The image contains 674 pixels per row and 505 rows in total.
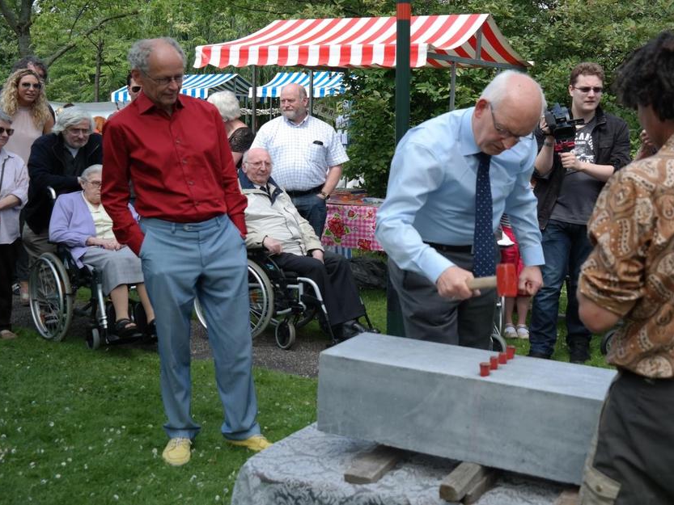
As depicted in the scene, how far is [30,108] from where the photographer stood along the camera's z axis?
7.78 m

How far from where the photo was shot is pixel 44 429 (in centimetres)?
524

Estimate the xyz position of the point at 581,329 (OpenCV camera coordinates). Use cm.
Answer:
(176, 56, 665)

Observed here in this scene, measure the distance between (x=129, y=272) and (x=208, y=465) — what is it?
103 inches

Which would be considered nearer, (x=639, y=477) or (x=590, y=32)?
(x=639, y=477)

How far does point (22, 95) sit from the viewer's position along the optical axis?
25.1ft

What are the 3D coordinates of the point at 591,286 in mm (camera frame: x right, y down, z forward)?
(599, 80, 2173)

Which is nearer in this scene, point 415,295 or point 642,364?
point 642,364

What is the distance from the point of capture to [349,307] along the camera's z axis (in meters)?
7.14

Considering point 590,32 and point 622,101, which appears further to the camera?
point 590,32

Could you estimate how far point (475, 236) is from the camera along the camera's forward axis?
3714mm

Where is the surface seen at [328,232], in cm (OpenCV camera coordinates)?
(-8, -20, 919)

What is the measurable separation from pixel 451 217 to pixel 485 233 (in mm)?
148

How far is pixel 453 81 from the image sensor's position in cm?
950

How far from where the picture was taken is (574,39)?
12156mm

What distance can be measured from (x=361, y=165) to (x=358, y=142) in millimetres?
324

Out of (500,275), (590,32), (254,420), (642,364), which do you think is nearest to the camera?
(642,364)

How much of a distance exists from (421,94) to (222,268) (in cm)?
631

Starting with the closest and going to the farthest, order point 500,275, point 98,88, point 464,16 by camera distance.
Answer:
point 500,275
point 464,16
point 98,88

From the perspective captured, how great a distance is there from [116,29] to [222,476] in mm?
20585

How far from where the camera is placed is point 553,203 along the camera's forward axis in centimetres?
627

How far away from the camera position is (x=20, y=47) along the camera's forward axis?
18.8m

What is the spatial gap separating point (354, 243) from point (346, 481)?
5.98m
